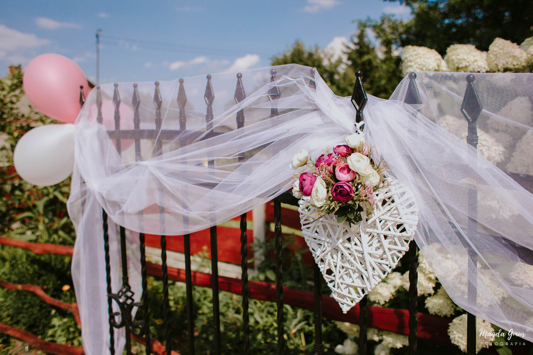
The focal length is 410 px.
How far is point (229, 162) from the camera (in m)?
1.249
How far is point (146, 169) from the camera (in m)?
1.355
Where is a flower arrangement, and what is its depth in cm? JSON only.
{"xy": [339, 180], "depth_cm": 94.5}
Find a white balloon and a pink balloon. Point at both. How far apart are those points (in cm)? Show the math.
White balloon: at (46, 154), depth ~ 150.9 cm
Pink balloon: at (55, 86), depth ~ 158.8 cm
Offset in the image plane ~ 26.8 cm
Depth offset = 158.8 - 150.9 = 7.9 cm
Total distance = sqrt(offset in the image plane**2 + depth offset**2) = sqrt(26.8**2 + 7.9**2) = 27.9 cm
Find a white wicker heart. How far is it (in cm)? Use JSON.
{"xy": [363, 245], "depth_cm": 99.0}
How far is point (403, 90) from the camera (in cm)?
104.1
